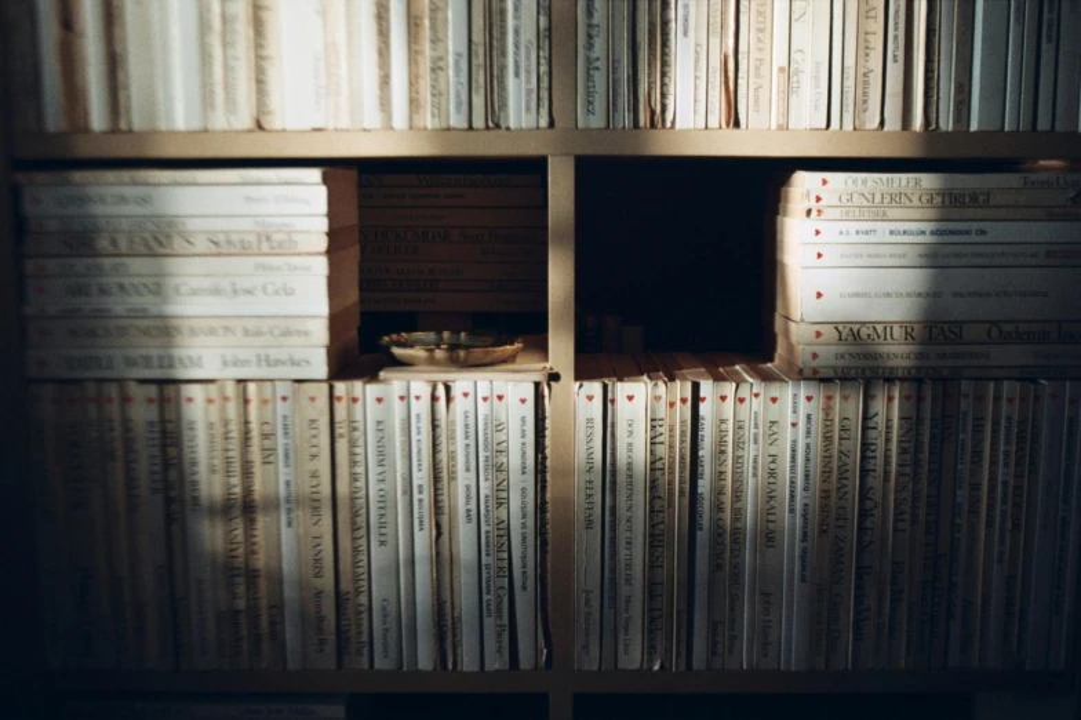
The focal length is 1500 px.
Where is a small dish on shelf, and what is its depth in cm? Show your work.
Location: (451, 348)
Endpoints: (379, 342), (520, 349)
Apparent size = sqrt((520 - 379)^2 + (349 - 342)^2) = 141 px
Real size ≈ 9.6 cm
Distance from the camera = focal length * real size / apparent size = 1500 * 9.6 / 141 = 102.1 cm
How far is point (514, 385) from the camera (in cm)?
99.9
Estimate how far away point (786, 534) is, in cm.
101.1
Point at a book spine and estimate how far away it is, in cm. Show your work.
Location: (175, 364)
Endpoints: (26, 364), (324, 362)
Apparent size = sqrt((324 - 26)^2 + (364 - 362)^2) = 298 px
Real size ≈ 19.8 cm
Distance from the camera = focal length * real size / apparent size = 1500 * 19.8 / 298 = 99.7 cm
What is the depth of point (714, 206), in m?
1.193
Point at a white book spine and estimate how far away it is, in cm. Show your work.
Location: (384, 528)
Endpoints: (378, 382), (389, 669)
Apparent size = sqrt((389 - 378)^2 + (669 - 382)^2) = 287 px
Real size ≈ 19.3 cm
Distance from the camera = focal length * real size / apparent size = 1500 * 19.3 / 287 = 100.9 cm
